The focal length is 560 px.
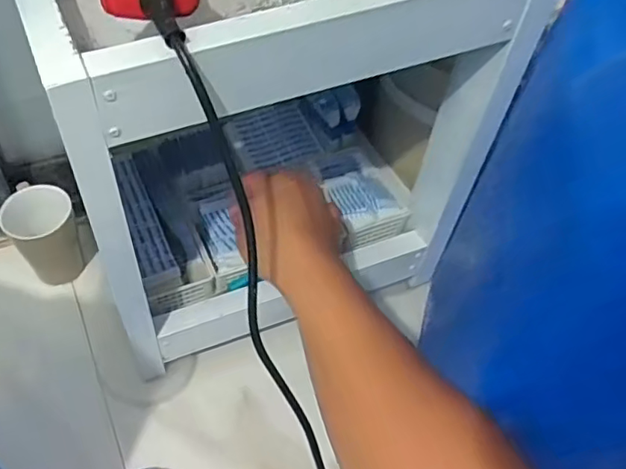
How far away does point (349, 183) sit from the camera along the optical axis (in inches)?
25.87

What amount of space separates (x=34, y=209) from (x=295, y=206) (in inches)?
13.73

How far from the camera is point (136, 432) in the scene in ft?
1.759

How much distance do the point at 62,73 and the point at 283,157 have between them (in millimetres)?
389

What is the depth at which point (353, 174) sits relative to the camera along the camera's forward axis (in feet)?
2.200

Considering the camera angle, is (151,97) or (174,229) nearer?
(151,97)

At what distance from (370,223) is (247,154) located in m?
0.176

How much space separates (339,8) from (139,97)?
14.3 cm

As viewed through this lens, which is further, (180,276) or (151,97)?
(180,276)

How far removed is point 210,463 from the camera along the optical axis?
0.531 m

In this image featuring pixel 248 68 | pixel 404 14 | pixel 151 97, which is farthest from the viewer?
pixel 404 14

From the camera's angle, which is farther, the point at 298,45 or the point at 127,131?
the point at 298,45

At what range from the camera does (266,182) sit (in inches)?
18.33

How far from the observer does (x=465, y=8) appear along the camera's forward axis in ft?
1.407

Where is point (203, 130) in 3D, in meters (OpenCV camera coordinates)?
(-0.135, -0.123, 0.684)

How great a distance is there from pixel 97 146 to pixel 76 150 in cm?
1.3

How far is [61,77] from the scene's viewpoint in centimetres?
31.4

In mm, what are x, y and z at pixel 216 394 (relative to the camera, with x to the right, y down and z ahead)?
(-103, 171, 572)

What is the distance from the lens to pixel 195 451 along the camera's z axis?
0.536 meters

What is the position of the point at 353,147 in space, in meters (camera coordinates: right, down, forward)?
(0.042, -0.100, 0.708)

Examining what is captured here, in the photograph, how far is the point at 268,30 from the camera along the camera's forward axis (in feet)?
1.212

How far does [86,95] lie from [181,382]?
350 mm

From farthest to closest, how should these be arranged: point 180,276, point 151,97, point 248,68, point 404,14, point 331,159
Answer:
point 331,159 → point 180,276 → point 404,14 → point 248,68 → point 151,97
